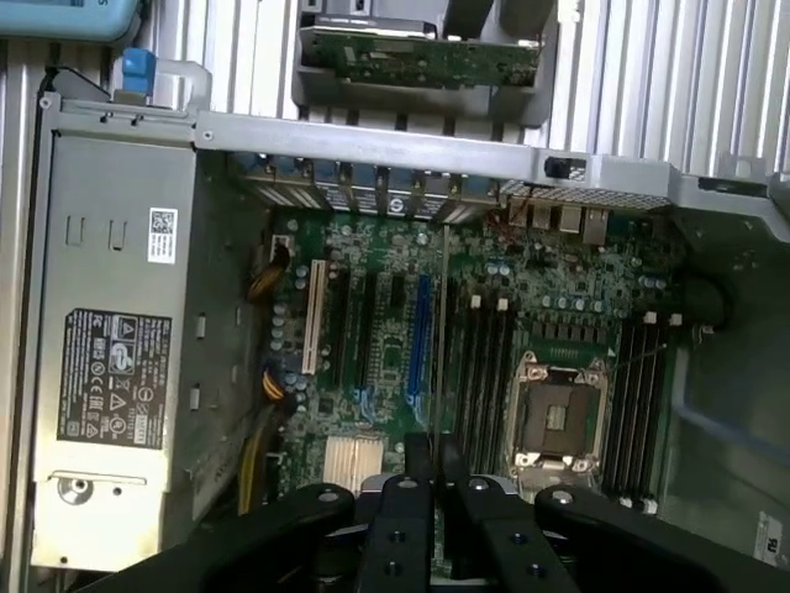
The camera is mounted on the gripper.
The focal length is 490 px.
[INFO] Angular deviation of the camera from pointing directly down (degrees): 3
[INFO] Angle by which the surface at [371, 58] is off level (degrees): 89
